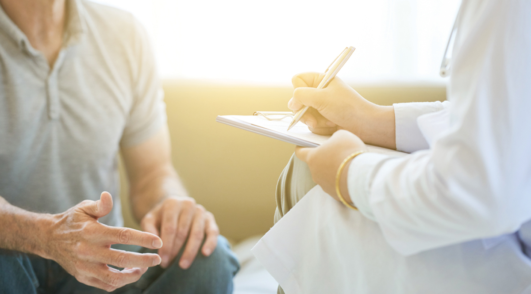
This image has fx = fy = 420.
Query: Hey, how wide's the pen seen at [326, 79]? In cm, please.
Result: roughly 1.0 centimeters
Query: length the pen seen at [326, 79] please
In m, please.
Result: roughly 0.138 meters
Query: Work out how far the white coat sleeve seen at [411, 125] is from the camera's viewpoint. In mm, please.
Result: roughly 566 millimeters
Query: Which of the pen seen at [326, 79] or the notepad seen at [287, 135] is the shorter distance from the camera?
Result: the notepad
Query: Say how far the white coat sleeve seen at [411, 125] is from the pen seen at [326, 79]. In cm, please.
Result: roughly 12.9 centimeters
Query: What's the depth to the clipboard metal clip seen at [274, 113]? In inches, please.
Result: roughly 25.9 inches
